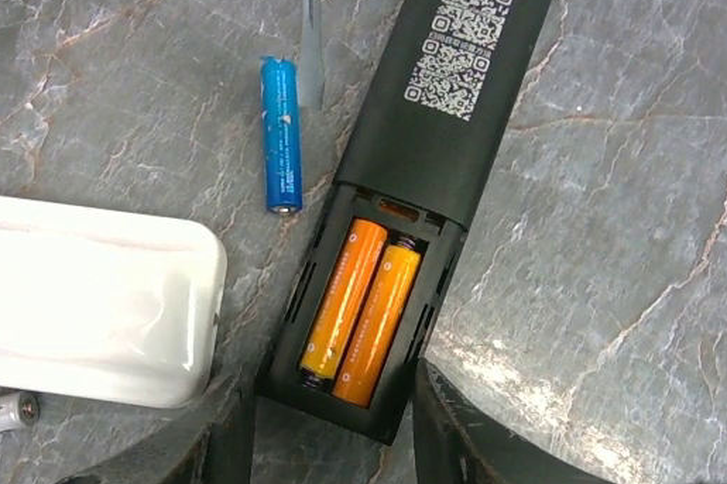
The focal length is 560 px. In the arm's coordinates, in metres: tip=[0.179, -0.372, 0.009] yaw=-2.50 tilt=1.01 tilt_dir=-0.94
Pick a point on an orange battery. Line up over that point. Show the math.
Orange battery: at (359, 374)
Going straight down, the gripper lands at: (335, 381)
Gap right in the picture ≈ 0.006 m
Gap up in the picture ≈ 0.002 m
Picture right, in the arm's axes = (cos(yaw), sin(yaw)) = (cos(-2.50), sin(-2.50)) = (-0.801, -0.598)
Picture up, in the arm's axes = (-sin(yaw), cos(yaw)) = (0.598, -0.801)
Move = gap right × picture right + gap up × picture up = 0.006 × (-0.801, -0.598) + 0.002 × (0.598, -0.801) = (-0.004, -0.005) m
Goal = tip + move = (0.179, -0.372) + (-0.004, -0.005) = (0.175, -0.377) m
Distance to move = √((-0.004)² + (-0.005)²) = 0.006 m
Lined up before moving (within 0.02 m)? 0.006 < 0.02, so yes
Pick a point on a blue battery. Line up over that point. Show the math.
Blue battery: at (277, 74)
Going straight down, the gripper lands at: (335, 381)
Gap right in the picture ≈ -0.016 m
Gap up in the picture ≈ 0.084 m
Picture right, in the arm's axes = (cos(yaw), sin(yaw)) = (cos(-2.50), sin(-2.50)) = (-0.801, -0.598)
Picture up, in the arm's axes = (-sin(yaw), cos(yaw)) = (0.598, -0.801)
Move = gap right × picture right + gap up × picture up = -0.016 × (-0.801, -0.598) + 0.084 × (0.598, -0.801) = (0.063, -0.058) m
Goal = tip + move = (0.179, -0.372) + (0.063, -0.058) = (0.242, -0.430) m
Distance to move = √(0.063² + (-0.058)²) = 0.086 m
Lined up before moving (within 0.02 m)? 0.086 ≥ 0.02, so no
